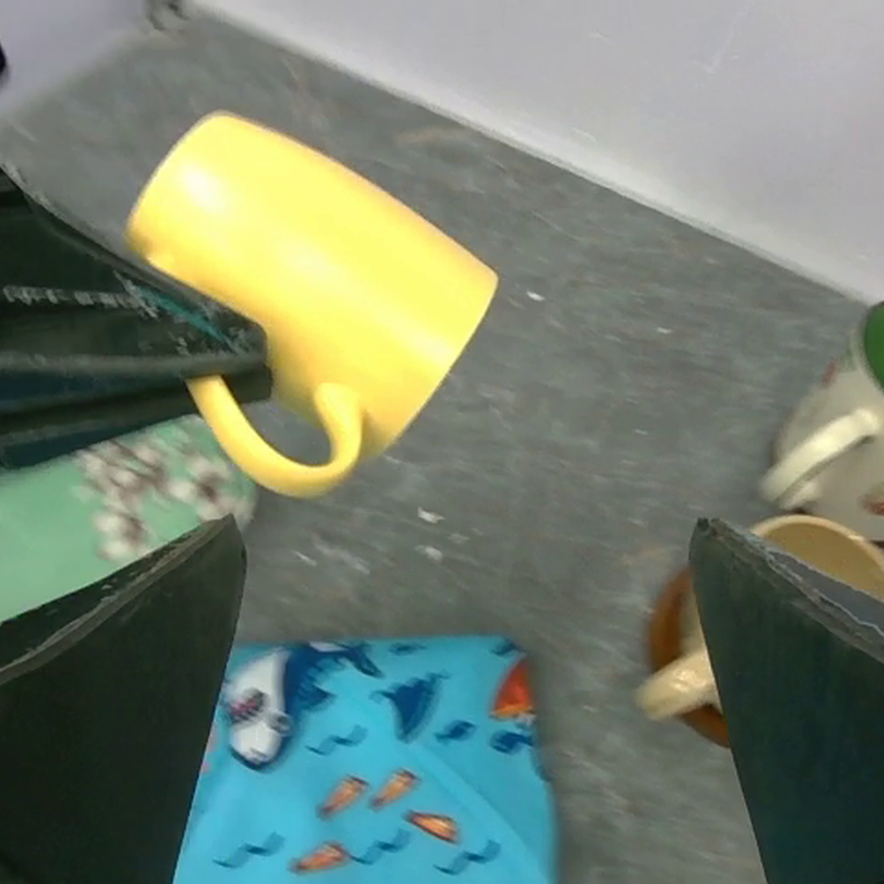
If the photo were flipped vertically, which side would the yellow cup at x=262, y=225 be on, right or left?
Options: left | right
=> left
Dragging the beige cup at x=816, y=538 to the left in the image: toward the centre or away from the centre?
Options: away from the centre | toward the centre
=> toward the centre
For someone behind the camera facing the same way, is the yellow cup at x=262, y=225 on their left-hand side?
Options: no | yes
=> yes
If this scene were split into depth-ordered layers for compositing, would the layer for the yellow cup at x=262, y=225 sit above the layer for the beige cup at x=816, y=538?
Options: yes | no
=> yes
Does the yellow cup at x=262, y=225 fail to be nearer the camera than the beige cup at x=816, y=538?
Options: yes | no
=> no
